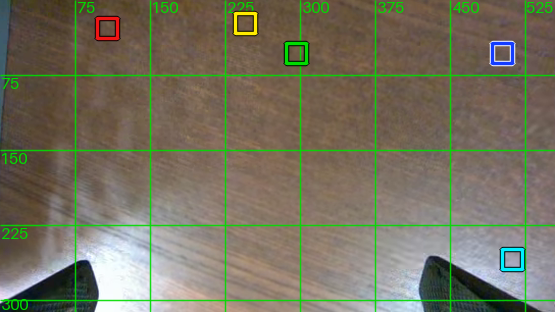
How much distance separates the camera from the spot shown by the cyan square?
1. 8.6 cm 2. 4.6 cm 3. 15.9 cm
3
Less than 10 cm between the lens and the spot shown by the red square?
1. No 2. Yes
1
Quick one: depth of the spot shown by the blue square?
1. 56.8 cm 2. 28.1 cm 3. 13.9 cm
3
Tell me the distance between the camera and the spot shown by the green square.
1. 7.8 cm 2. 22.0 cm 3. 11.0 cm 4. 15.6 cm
4
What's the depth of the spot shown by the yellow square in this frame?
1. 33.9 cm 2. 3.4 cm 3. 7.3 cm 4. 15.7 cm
4
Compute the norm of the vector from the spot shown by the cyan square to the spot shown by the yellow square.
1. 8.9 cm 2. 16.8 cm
2
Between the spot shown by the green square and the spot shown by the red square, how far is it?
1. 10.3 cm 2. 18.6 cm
1
